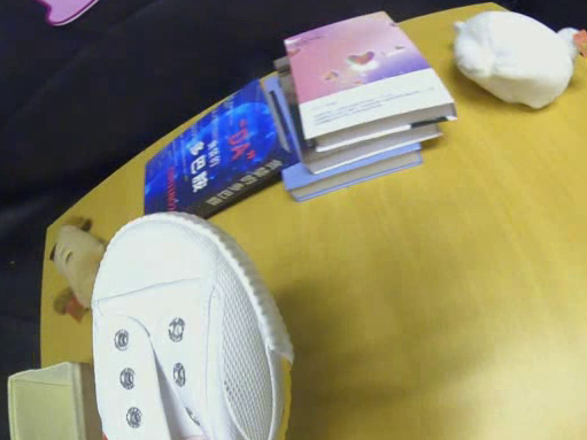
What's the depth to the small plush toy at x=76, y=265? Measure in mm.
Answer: 565 mm
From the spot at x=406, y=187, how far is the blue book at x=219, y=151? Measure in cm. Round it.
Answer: 25 cm
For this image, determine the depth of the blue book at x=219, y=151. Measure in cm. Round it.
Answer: 50 cm
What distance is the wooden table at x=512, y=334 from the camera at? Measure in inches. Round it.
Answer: 11 in
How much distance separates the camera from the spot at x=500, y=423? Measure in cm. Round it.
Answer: 25 cm
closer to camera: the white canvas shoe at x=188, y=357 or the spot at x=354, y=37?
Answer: The white canvas shoe at x=188, y=357
